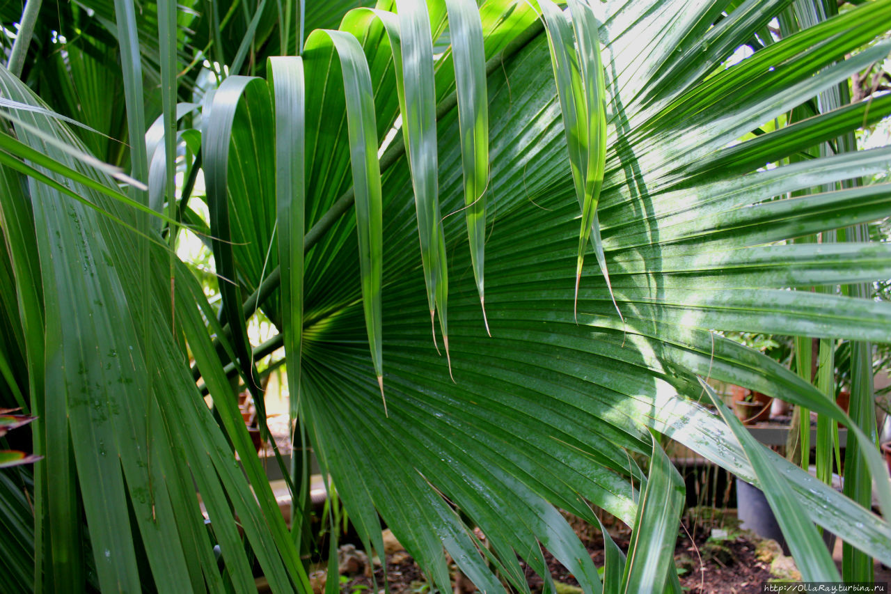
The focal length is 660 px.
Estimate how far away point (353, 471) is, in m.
0.860
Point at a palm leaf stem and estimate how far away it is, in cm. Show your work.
Pixel: (385, 165)
Endpoints: (193, 368), (537, 21)
Span in pixels = sqrt((537 - 193)**2 + (368 - 21)**2) = 489 px
Physical span ~ 62.0 cm
Distance from the camera = focal length * physical span / span in pixels = 660 * 62.0 / 489 = 83.7 cm
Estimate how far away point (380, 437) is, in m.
0.868
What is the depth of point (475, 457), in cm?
80.8
